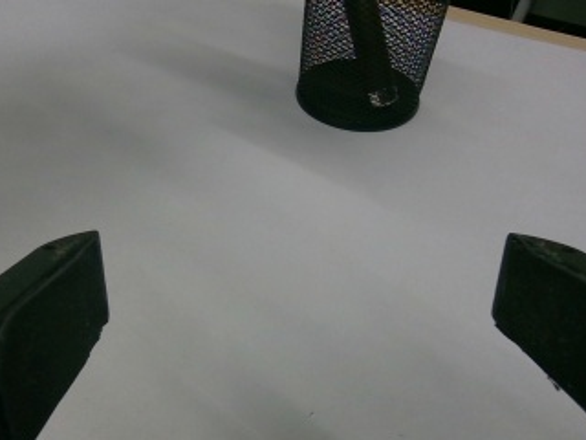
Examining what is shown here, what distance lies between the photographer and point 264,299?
0.17 m

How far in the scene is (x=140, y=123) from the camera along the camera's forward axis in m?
0.25

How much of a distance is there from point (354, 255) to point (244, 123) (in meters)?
0.12

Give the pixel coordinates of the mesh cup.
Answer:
(370, 55)

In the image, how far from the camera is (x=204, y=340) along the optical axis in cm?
15.6

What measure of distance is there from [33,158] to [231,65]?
0.16 metres

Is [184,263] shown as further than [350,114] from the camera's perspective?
No

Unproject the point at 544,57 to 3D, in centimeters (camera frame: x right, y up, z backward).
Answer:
(20.0, 12.9, -33.2)

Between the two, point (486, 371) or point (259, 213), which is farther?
point (259, 213)

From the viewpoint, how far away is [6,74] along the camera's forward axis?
280 millimetres

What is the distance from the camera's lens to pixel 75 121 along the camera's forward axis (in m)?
0.25

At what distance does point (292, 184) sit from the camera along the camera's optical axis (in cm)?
21.9

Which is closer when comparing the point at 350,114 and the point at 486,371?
the point at 486,371

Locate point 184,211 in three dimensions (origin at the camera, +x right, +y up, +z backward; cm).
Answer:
(-5.6, 0.4, -20.0)

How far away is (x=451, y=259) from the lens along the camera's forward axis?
0.19m

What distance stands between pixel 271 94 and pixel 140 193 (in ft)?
0.40

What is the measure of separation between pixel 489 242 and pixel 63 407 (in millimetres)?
196

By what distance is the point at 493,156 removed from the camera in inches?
9.59
